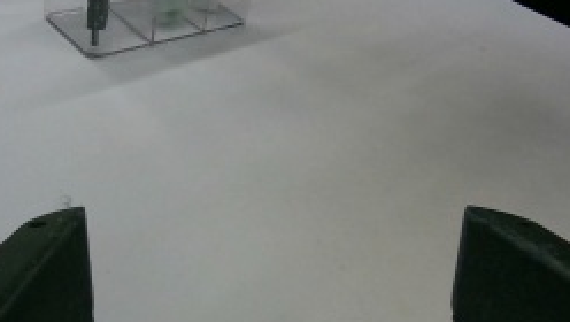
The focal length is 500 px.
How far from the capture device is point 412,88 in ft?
1.165

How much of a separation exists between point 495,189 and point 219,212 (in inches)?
6.27

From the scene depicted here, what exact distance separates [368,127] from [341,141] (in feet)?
0.090

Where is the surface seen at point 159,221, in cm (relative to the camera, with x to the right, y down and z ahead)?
(-5.2, 2.5, 20.1)

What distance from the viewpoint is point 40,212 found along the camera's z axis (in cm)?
18.7

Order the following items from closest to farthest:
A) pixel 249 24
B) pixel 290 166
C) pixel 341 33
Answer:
pixel 290 166, pixel 249 24, pixel 341 33

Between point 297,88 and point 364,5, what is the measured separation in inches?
6.99

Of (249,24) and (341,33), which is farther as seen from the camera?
(341,33)

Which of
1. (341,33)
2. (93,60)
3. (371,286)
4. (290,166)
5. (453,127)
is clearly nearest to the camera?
(371,286)

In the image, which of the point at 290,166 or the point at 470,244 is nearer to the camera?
the point at 470,244

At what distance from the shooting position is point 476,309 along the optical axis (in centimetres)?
9.5

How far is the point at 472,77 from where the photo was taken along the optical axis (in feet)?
1.289

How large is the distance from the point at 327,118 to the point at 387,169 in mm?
47

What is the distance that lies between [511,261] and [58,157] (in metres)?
0.188

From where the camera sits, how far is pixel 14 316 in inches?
2.42

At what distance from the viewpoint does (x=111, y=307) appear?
6.46 inches

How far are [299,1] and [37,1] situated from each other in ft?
0.677

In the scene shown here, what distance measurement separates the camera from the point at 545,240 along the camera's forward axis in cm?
8.7

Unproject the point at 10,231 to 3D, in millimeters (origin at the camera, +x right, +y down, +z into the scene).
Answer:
(-103, 26, 176)

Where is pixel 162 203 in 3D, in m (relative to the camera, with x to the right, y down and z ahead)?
(-0.053, 0.018, 0.209)

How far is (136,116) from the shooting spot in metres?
0.251

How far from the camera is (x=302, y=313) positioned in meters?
0.185

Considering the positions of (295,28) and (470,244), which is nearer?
(470,244)
